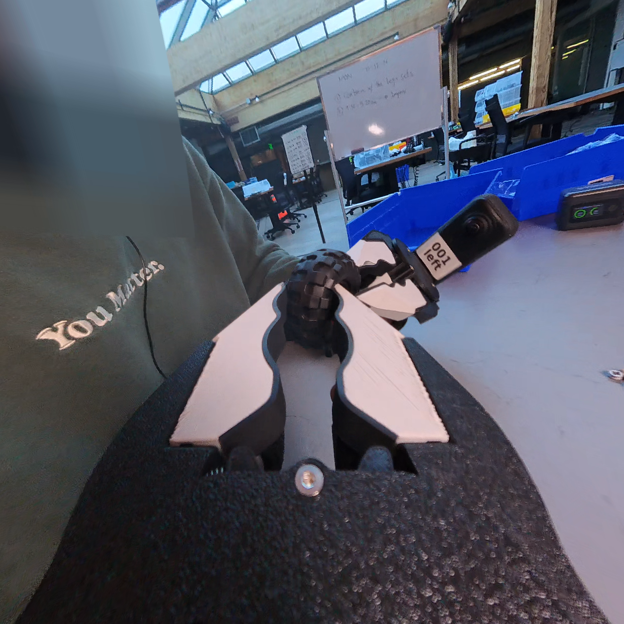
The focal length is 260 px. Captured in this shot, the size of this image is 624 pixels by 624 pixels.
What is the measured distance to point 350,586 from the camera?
0.039m

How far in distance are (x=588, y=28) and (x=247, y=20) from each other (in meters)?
5.601

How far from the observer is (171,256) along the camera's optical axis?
270mm

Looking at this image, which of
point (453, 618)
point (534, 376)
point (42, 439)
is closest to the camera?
point (453, 618)

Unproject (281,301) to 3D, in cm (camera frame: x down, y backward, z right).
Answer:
(-0.5, -11.9, -1.4)

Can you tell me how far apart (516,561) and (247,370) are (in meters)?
0.069

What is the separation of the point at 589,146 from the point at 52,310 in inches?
37.44

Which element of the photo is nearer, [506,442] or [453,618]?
[453,618]

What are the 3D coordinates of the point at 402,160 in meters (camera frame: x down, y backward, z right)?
(-1.500, -2.585, 0.890)

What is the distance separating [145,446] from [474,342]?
0.308 metres

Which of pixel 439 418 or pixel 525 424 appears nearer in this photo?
pixel 439 418

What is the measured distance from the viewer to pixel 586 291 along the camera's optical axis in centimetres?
30.1

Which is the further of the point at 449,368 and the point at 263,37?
the point at 263,37

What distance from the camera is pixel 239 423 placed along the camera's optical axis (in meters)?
0.066

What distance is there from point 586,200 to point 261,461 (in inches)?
23.13

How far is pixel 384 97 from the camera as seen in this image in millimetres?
2056

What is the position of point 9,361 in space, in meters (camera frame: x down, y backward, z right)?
(0.027, -0.144, -0.166)

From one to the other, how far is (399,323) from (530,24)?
8.041m

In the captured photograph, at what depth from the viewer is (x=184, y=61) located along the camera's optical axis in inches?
172.07

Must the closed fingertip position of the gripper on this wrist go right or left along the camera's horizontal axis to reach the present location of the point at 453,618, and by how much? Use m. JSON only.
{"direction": "right", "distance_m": 0.020}

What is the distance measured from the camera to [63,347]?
0.539 feet

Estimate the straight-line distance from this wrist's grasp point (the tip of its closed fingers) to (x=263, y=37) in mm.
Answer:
5940

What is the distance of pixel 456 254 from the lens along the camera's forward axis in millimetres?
244

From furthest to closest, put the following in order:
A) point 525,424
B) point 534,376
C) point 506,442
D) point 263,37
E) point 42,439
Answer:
point 263,37 > point 534,376 > point 525,424 > point 42,439 > point 506,442

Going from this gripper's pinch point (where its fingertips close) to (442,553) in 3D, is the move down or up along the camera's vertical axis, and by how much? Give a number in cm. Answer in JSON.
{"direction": "down", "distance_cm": 5.4}

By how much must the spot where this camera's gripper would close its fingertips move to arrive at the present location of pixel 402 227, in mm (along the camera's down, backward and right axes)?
(-200, -510, 229)

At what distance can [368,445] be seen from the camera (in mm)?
70
